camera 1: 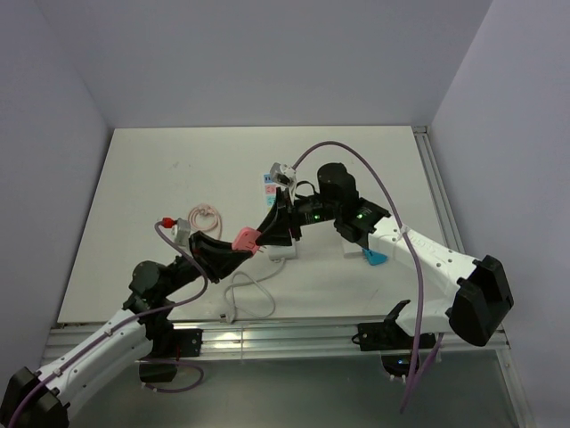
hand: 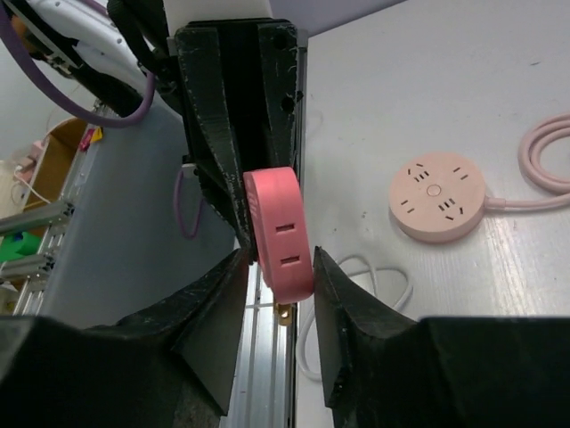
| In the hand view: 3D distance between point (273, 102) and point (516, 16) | 0.475 m |
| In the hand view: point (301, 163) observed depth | 0.523 m |
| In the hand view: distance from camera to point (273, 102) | 0.188 m |
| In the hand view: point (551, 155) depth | 0.371 m |
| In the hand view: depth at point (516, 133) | 0.399 m |
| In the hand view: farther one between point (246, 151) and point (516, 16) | point (516, 16) |
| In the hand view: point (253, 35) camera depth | 0.183 m |
